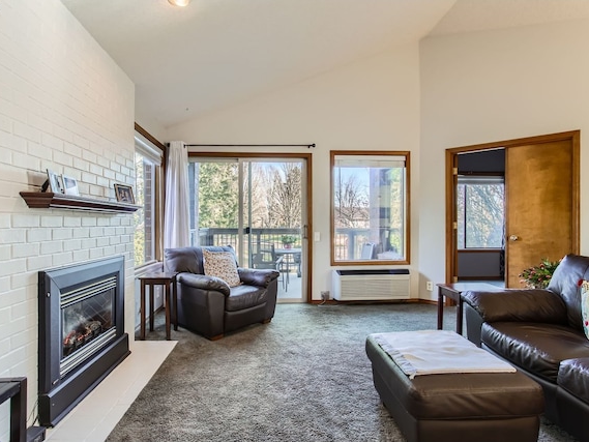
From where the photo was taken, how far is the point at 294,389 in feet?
7.21

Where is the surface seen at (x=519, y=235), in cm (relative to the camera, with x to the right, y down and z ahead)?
(261, 17, 399)

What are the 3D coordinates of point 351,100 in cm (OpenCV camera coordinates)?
(76, -162, 454)

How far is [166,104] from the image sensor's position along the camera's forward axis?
3580 mm

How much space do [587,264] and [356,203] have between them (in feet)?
8.60

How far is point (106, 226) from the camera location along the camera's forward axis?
2.41 metres

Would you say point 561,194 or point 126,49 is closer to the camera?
point 126,49

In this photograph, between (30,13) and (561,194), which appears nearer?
(30,13)

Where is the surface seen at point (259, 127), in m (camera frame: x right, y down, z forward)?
(-0.47, -1.24, 4.42)

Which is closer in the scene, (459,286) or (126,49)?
(126,49)

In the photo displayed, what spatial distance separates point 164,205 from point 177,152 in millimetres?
687

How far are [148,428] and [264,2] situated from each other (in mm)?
2846

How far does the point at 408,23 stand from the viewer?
12.4ft

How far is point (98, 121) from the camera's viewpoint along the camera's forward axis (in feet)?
7.67

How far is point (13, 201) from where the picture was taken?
1.53m

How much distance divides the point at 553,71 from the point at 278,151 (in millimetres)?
3113

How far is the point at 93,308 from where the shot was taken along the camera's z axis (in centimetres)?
225

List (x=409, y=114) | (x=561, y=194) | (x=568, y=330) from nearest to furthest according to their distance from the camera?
(x=568, y=330), (x=561, y=194), (x=409, y=114)

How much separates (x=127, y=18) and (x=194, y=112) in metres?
2.04

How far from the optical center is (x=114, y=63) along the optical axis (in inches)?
99.2

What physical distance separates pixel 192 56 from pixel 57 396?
2597 mm

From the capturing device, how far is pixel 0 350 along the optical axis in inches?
57.4

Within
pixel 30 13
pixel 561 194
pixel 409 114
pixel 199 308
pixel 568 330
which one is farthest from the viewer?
pixel 409 114
